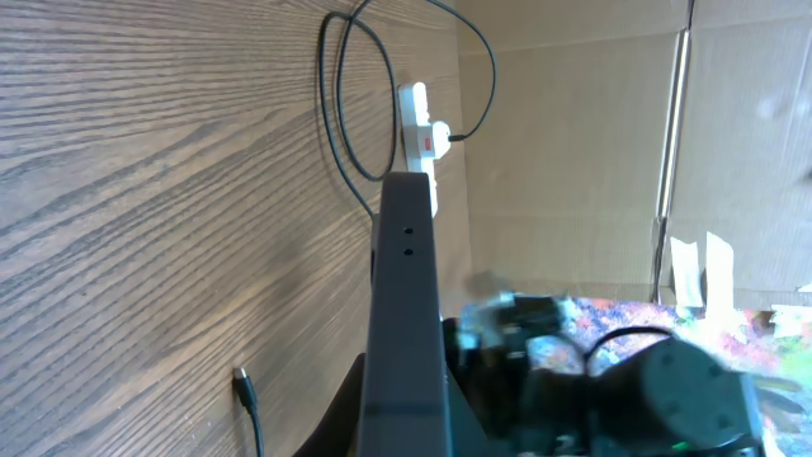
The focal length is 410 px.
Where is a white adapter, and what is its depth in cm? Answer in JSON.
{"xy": [426, 144], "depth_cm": 58.4}
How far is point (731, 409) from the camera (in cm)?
22.4
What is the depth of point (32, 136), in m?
0.178
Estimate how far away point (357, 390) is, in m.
0.073
